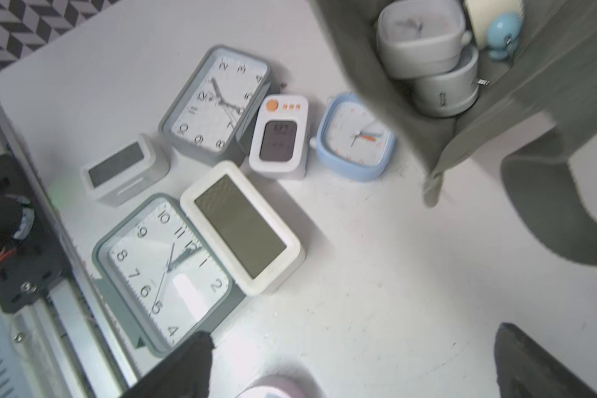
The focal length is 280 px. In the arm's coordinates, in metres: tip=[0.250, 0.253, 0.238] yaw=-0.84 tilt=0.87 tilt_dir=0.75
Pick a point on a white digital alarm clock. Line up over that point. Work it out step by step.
White digital alarm clock: at (123, 173)
Going straight down, the gripper lands at: (330, 321)
Gap right in the image ≈ -0.253 m
Gap up in the image ≈ 0.150 m
Image right, in the arm's axes = (cos(yaw), sin(yaw)) = (cos(-0.84), sin(-0.84)) = (0.667, -0.745)
Image up, in the arm's axes = (-sin(yaw), cos(yaw)) = (0.745, 0.667)
Move = gap right × image right + gap up × image up = -0.253 × (0.667, -0.745) + 0.150 × (0.745, 0.667) = (-0.057, 0.289) m
New position = tip + move = (0.250, 0.253) + (-0.057, 0.289) = (0.193, 0.542) m
Length of the move = √((-0.057)² + 0.289²) = 0.295 m
Lined up to begin with (within 0.02 m)? 0.295 ≥ 0.02, so no
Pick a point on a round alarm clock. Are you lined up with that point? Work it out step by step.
Round alarm clock: at (355, 142)
Going straight down, the gripper lands at: (330, 321)
Gap right in the image ≈ 0.032 m
Gap up in the image ≈ 0.196 m
Image right, in the arm's axes = (cos(yaw), sin(yaw)) = (cos(-0.84), sin(-0.84)) = (0.667, -0.745)
Image up, in the arm's axes = (-sin(yaw), cos(yaw)) = (0.745, 0.667)
Move = gap right × image right + gap up × image up = 0.032 × (0.667, -0.745) + 0.196 × (0.745, 0.667) = (0.167, 0.107) m
New position = tip + move = (0.250, 0.253) + (0.167, 0.107) = (0.417, 0.360) m
Length of the move = √(0.167² + 0.107²) = 0.198 m
Lined up (within 0.02 m)? 0.198 ≥ 0.02, so no
